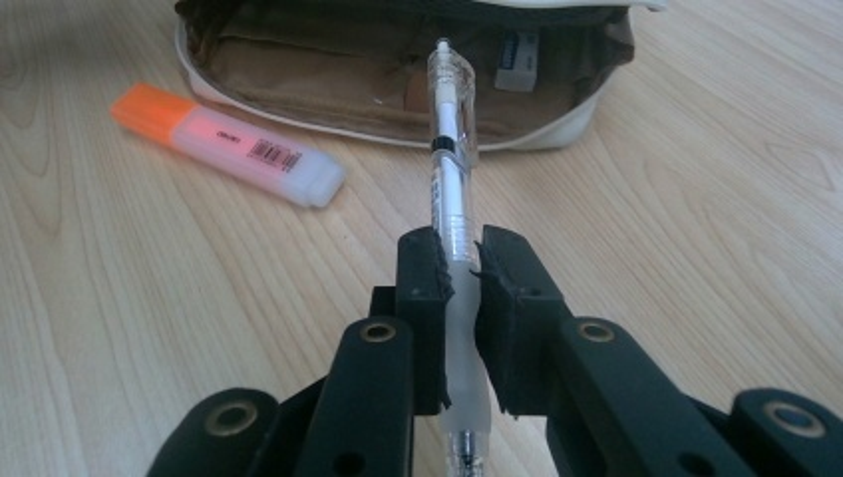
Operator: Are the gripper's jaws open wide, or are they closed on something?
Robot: The jaws are closed around a clear and white pen.
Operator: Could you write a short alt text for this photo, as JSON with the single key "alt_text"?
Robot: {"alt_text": "A black robot gripper with a pen in front of an open pencil case on a wood-grain table, with an orange highlighter lying to the left."}
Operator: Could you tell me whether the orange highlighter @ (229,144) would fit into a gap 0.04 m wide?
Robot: Yes.
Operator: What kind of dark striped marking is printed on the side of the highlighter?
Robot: It has a barcode printed on its side.
